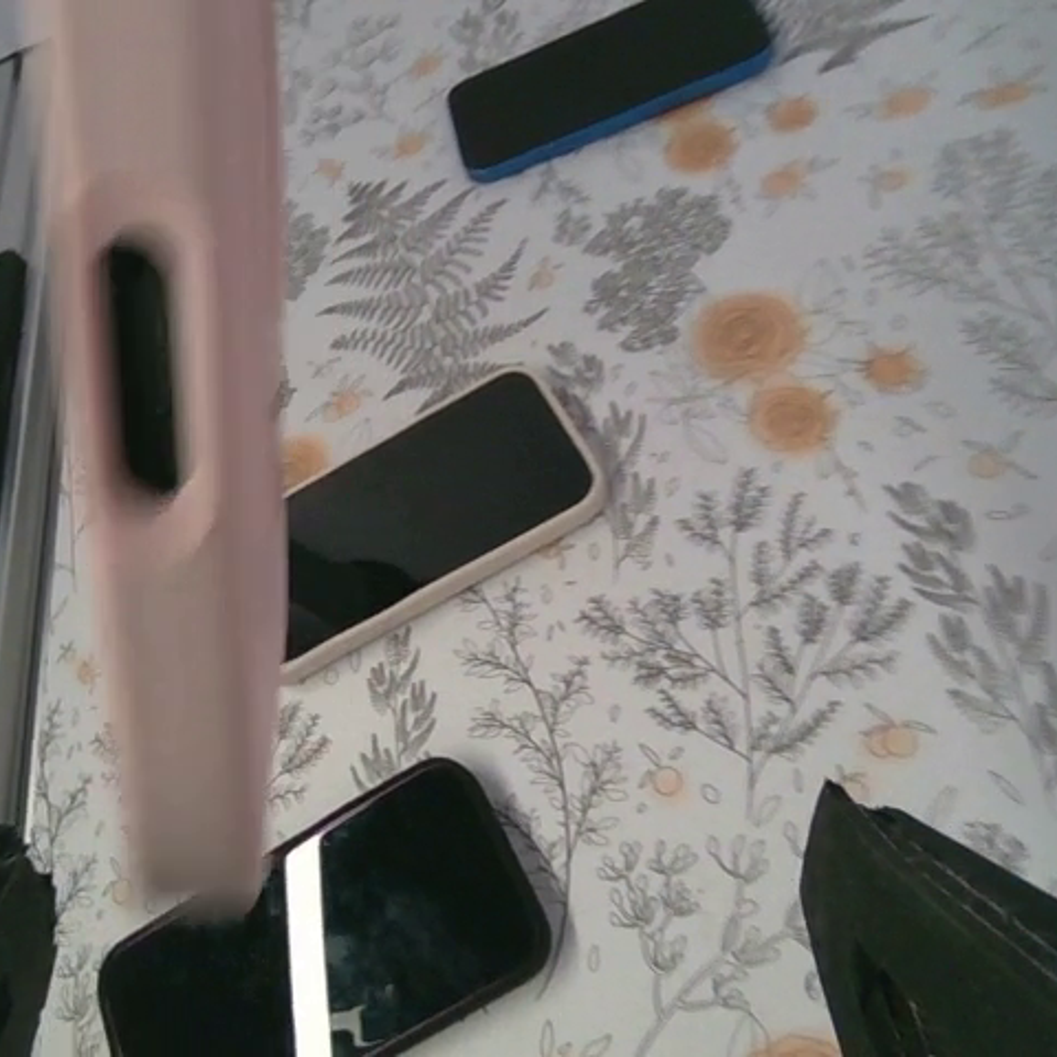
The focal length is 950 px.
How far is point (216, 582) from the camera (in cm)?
7.3
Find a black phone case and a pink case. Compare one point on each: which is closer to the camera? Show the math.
Black phone case: pixel (514, 981), depth ≈ 28.3 cm
Pink case: pixel (164, 177), depth ≈ 6.3 cm
Depths: 6.3 < 28.3
Closer to the camera: pink case
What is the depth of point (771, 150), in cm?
39.8
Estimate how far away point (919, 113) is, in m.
0.381
